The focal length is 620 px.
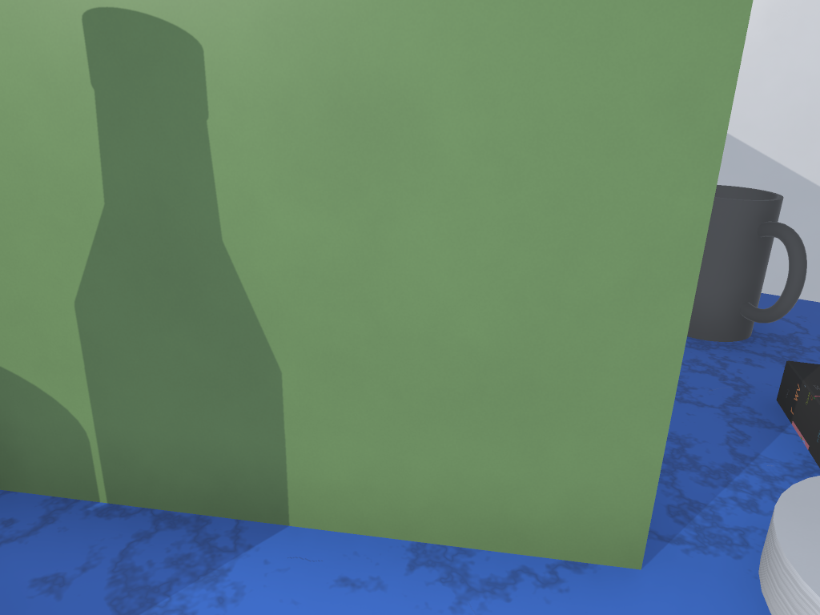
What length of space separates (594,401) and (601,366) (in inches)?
0.53

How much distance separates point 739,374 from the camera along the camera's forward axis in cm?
39.7

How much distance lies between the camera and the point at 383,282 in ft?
0.691

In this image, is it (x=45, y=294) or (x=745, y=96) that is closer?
(x=45, y=294)

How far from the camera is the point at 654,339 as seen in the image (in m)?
0.204

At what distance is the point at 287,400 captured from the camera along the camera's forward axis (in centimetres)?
23.2

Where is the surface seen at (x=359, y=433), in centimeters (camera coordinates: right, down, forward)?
(-1.9, 4.7, 23.2)

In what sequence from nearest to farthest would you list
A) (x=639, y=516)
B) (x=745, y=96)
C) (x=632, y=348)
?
(x=632, y=348) < (x=639, y=516) < (x=745, y=96)

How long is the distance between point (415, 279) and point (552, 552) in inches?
4.71

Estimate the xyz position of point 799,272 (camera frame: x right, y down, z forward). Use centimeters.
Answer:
(24.8, -2.2, 39.6)

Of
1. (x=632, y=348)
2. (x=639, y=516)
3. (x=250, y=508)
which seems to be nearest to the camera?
(x=632, y=348)

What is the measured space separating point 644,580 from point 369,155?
0.596ft

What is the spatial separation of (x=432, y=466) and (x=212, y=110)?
0.478 ft

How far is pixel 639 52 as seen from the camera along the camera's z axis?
17.6cm

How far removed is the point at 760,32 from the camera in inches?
25.33

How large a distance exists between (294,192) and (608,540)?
0.170m

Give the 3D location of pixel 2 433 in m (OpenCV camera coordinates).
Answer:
(-0.168, 0.052, 0.257)

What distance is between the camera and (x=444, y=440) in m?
0.228

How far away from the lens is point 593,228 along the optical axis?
0.194m

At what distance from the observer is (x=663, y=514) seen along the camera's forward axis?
10.44 inches

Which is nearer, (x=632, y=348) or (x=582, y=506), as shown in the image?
(x=632, y=348)

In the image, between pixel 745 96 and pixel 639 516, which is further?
pixel 745 96

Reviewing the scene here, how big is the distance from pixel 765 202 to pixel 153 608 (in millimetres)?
419
